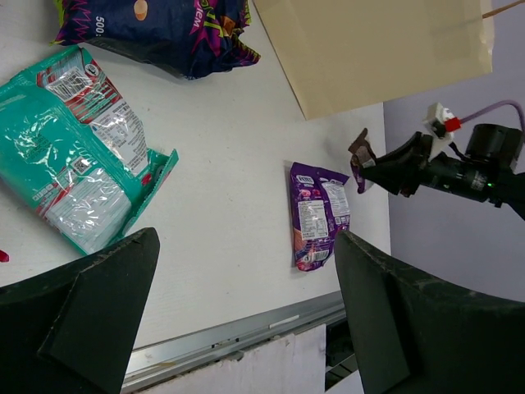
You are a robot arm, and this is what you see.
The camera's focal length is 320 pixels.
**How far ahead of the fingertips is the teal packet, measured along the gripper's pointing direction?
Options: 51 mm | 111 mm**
111 mm

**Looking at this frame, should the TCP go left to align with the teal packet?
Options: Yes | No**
Yes

